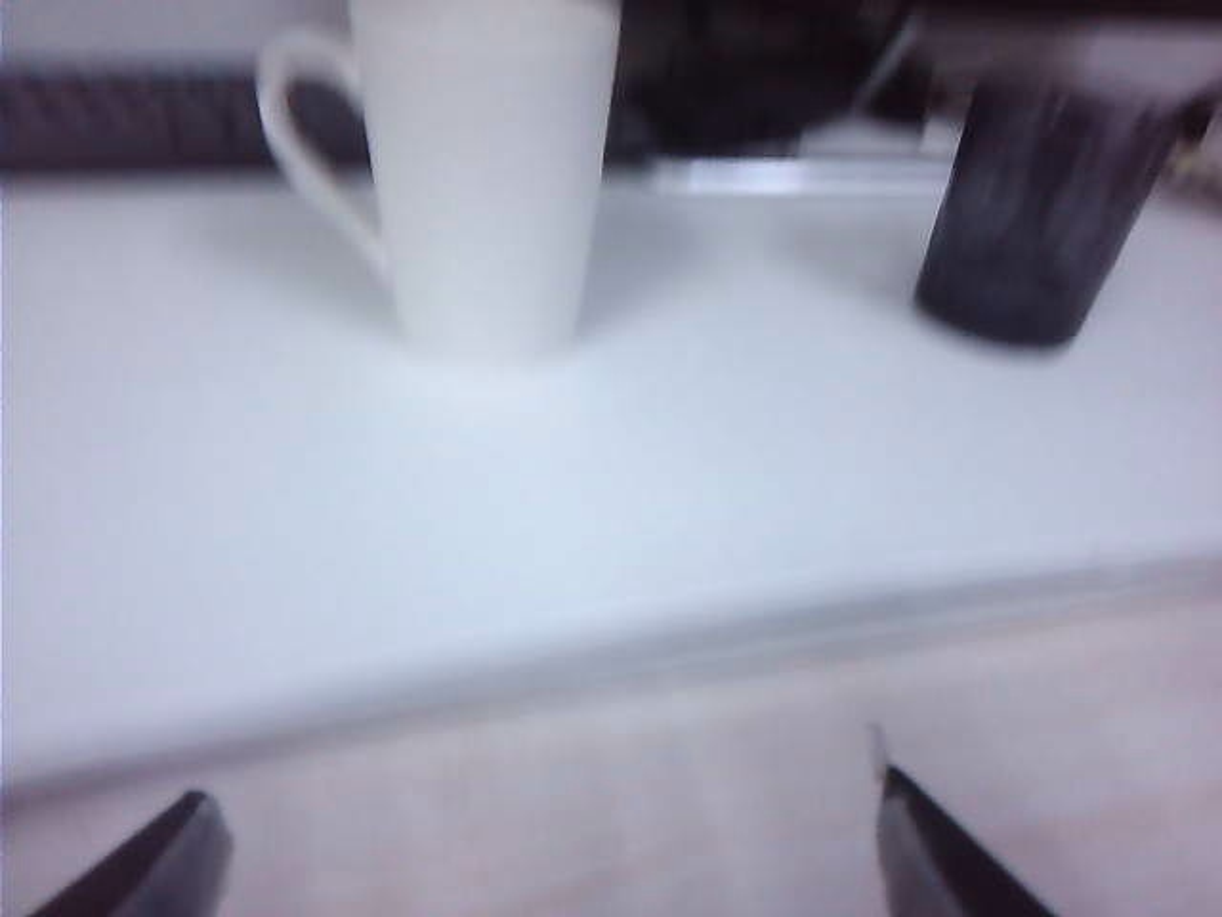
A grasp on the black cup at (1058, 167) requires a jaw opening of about seven centimetres.
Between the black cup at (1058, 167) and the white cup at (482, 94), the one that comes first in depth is the white cup.
